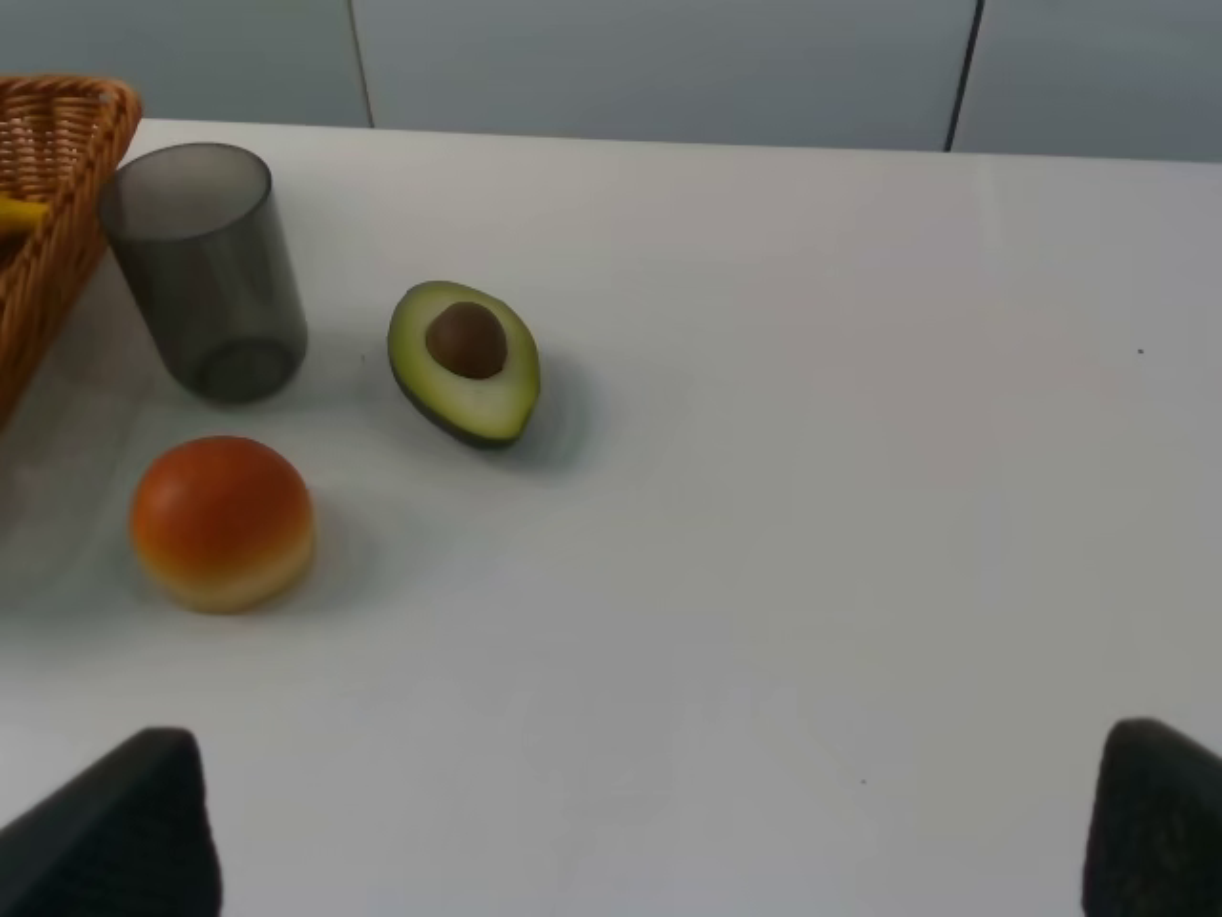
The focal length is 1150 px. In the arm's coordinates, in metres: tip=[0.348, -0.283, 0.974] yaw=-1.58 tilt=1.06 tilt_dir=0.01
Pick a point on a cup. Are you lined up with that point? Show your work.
Cup: at (207, 268)
Spot straight below the gripper: below the image
Gap right in the image ≈ -0.133 m
Gap up in the image ≈ 0.222 m
Image right, in the arm's axes = (cos(yaw), sin(yaw)) = (cos(-1.58), sin(-1.58)) = (-0.009, -1.000)
Image up, in the arm's axes = (-sin(yaw), cos(yaw)) = (1.000, -0.009)
Move = gap right × image right + gap up × image up = -0.133 × (-0.009, -1.000) + 0.222 × (1.000, -0.009) = (0.223, 0.131) m
Target = tip + move = (0.348, -0.283) + (0.223, 0.131) = (0.571, -0.152) m
Distance to move = √(0.223² + 0.131²) = 0.259 m
Lined up (within 0.02 m)? 0.259 ≥ 0.02, so no
